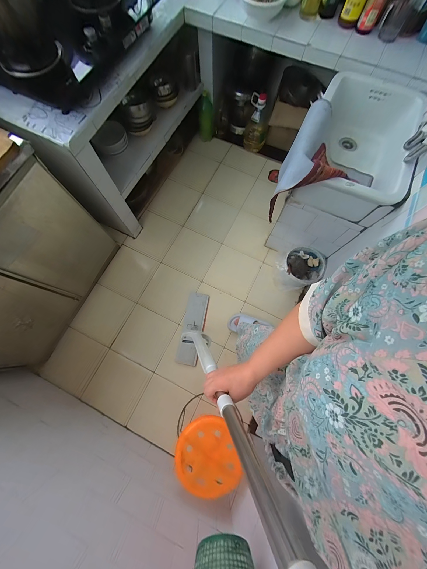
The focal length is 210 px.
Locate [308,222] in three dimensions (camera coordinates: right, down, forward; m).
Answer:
(0.469, -0.306, 1.049)

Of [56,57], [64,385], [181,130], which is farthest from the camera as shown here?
[181,130]

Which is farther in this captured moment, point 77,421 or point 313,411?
point 77,421

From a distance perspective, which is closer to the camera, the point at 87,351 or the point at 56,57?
the point at 56,57

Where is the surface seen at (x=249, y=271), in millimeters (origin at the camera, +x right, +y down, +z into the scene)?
(238, -88, 1394)

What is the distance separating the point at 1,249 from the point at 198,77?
153.9cm

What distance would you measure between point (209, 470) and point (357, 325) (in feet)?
3.01

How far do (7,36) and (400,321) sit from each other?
1.26 m

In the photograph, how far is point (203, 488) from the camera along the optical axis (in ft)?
2.69

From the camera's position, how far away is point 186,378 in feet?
3.89

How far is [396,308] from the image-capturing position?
191 mm

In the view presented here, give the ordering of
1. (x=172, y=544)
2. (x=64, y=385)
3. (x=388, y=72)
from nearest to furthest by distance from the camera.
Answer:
(x=172, y=544)
(x=388, y=72)
(x=64, y=385)

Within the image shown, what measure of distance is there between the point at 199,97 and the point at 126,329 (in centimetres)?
156.7

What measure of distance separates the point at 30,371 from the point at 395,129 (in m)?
2.12

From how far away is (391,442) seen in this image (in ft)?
0.57

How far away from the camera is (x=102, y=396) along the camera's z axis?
115.0 cm

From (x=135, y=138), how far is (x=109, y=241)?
1.972ft

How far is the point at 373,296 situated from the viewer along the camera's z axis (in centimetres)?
22.4

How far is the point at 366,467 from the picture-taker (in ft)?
0.61

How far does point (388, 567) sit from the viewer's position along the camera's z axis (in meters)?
0.17

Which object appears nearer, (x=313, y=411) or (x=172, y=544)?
(x=313, y=411)

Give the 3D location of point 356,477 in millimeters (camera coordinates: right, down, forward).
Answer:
(132, 178, 195)

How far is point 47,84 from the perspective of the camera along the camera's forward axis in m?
0.78
